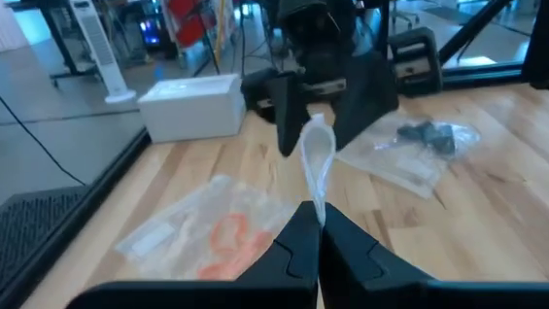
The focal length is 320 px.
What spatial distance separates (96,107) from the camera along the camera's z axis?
3.075 meters

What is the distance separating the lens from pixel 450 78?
59.2 cm

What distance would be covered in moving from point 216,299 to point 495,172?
432 millimetres

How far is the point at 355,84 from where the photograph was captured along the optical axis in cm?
25.6

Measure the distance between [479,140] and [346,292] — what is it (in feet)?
1.477

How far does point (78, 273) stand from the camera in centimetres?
33.2

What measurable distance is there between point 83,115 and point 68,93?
91.0cm

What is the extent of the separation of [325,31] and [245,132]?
0.308m

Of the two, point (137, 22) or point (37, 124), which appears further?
point (137, 22)

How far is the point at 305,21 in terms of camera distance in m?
0.265

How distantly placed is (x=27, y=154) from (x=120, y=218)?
258.9 cm

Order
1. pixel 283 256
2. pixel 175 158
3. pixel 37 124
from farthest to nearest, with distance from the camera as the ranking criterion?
pixel 37 124 > pixel 175 158 > pixel 283 256

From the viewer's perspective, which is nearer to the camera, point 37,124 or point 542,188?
point 542,188

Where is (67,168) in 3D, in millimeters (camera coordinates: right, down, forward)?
(-1349, 93, 2108)

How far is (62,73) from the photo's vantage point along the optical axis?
153.91 inches

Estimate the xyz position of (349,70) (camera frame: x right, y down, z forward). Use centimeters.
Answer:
(6.4, -7.1, 26.7)

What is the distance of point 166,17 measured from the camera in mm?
3511

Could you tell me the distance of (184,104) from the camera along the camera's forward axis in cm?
52.4

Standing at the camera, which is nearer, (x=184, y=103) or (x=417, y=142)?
(x=417, y=142)

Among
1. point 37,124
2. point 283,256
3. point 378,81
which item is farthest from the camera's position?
point 37,124

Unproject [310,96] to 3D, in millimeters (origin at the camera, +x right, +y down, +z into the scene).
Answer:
(34, -54, 297)

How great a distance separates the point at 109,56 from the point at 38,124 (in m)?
0.875

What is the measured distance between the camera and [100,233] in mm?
381
